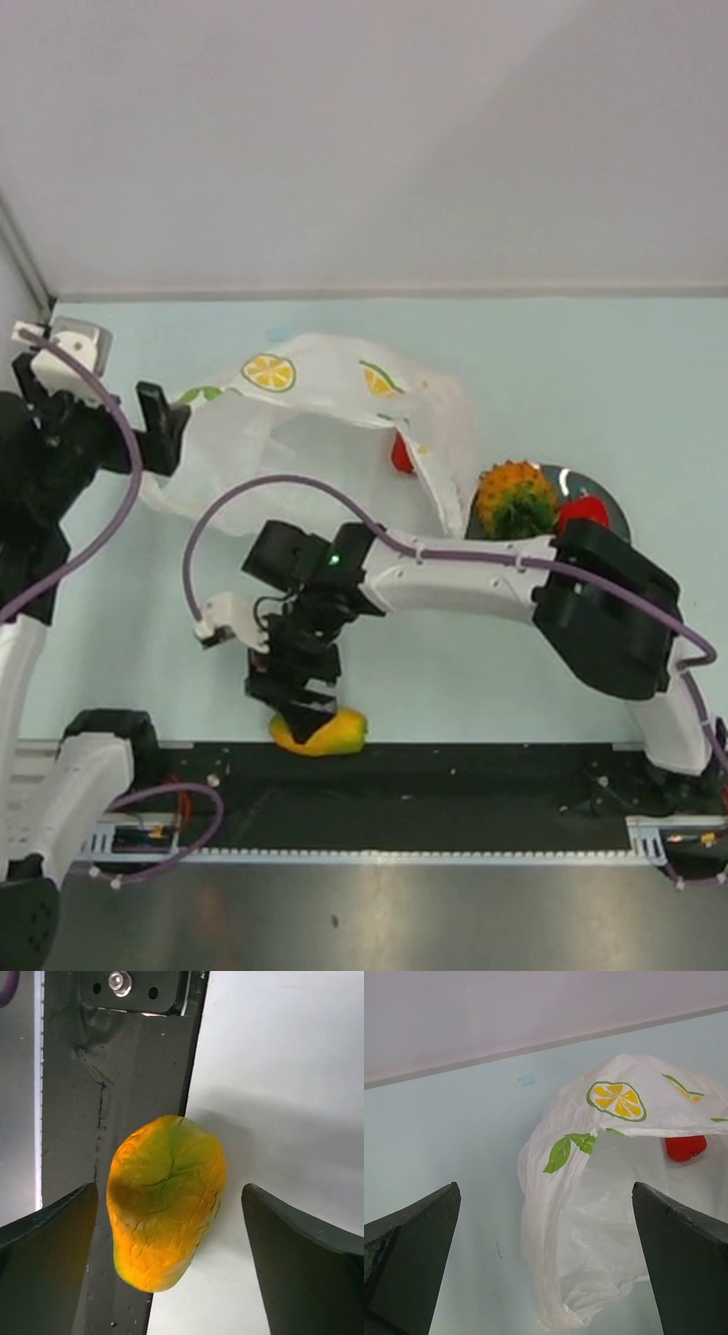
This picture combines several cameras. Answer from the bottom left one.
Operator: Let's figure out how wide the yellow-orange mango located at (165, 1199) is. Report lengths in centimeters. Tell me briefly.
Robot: Just about 5.7 cm.
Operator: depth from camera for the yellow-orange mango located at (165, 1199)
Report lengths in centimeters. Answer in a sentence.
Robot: It's roughly 13.6 cm from the lens.
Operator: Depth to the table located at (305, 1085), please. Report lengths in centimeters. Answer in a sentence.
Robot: I'd say 14.8 cm.
